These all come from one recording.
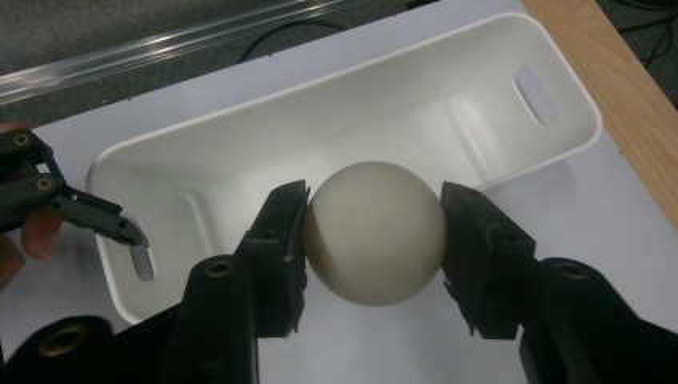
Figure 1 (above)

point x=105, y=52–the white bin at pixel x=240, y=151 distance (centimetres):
132.5
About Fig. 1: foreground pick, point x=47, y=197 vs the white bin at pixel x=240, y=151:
point x=47, y=197
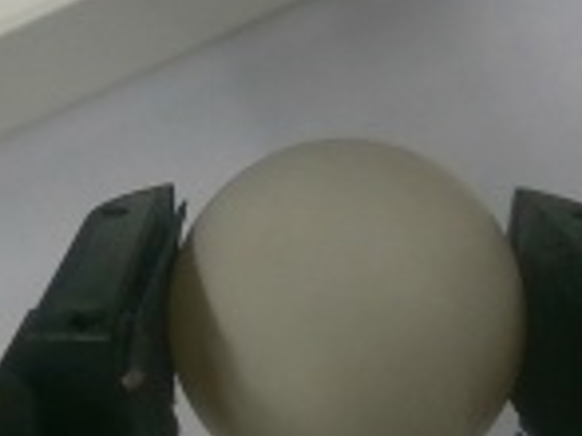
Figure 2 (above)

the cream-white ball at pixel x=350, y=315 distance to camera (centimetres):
9.0
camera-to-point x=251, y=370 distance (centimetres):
9.2
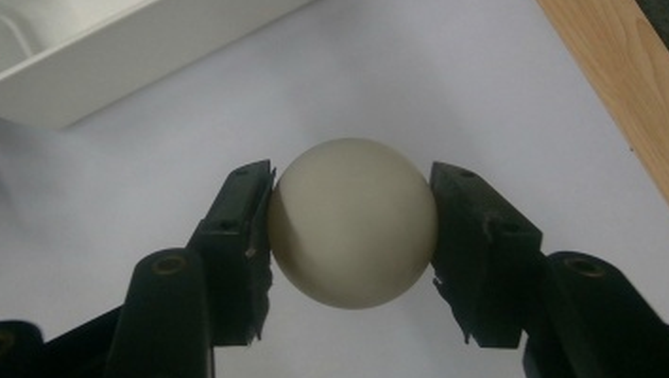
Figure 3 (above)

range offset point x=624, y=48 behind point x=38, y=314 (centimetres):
9.5
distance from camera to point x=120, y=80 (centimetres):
23.8
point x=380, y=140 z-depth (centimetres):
29.6
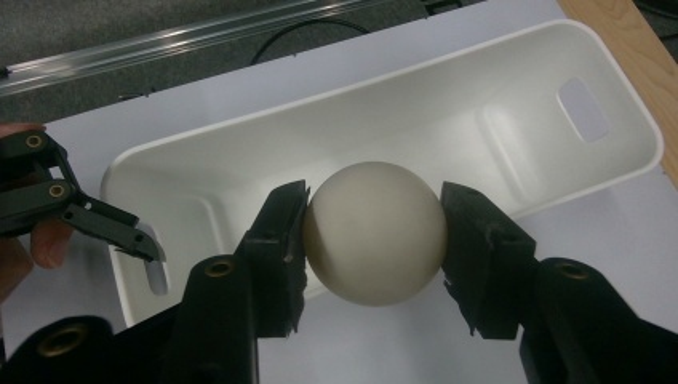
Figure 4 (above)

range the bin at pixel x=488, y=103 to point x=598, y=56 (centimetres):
8.9
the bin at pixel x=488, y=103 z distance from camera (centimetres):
27.7
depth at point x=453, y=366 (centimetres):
23.5
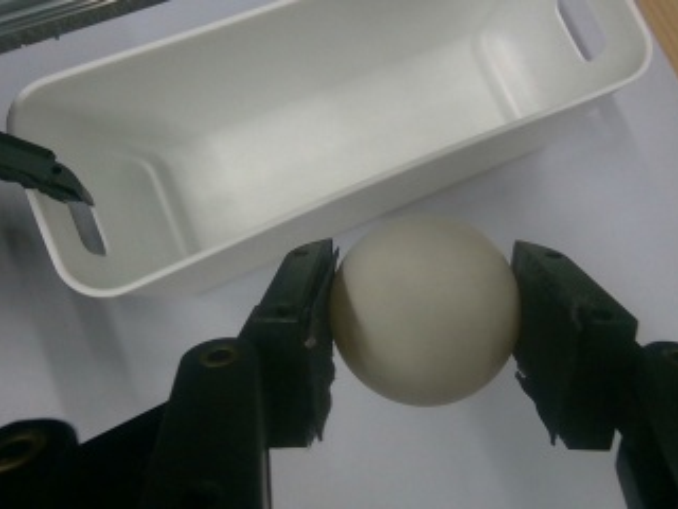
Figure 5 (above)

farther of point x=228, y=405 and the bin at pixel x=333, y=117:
bin at pixel x=333, y=117
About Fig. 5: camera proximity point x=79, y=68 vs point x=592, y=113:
point x=79, y=68
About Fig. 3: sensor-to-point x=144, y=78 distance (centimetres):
25.4
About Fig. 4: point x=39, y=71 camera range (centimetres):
122.6
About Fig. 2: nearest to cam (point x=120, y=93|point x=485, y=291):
point x=485, y=291
